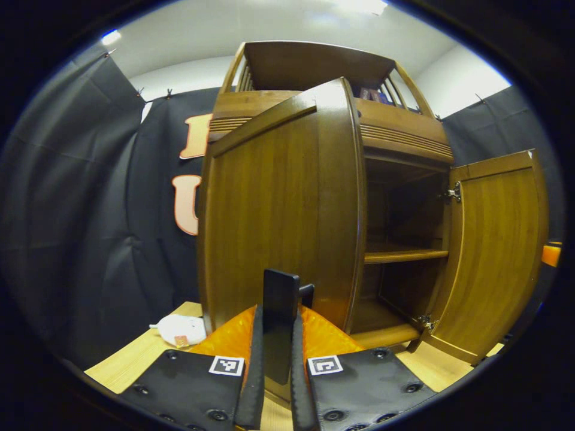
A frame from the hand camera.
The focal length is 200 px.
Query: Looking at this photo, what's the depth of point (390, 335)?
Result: Approximately 376 millimetres.
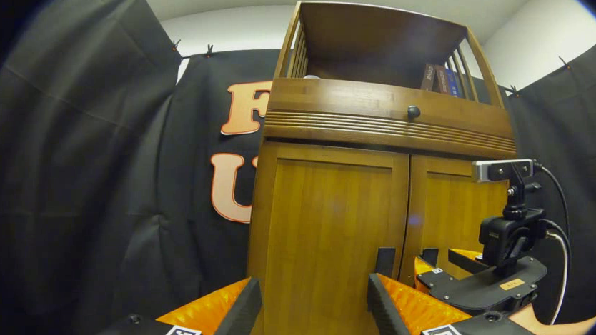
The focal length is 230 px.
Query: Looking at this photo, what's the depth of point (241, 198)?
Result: Approximately 975 millimetres.
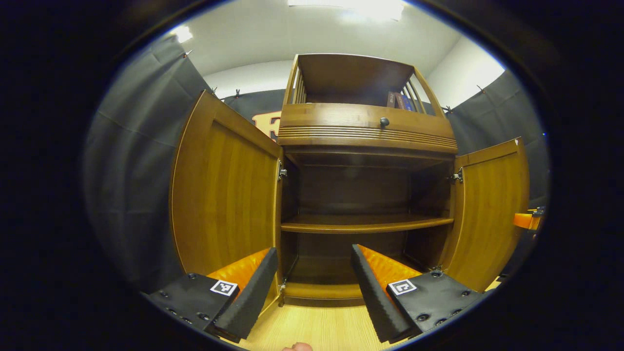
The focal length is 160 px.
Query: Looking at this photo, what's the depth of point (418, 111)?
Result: Approximately 547 millimetres.
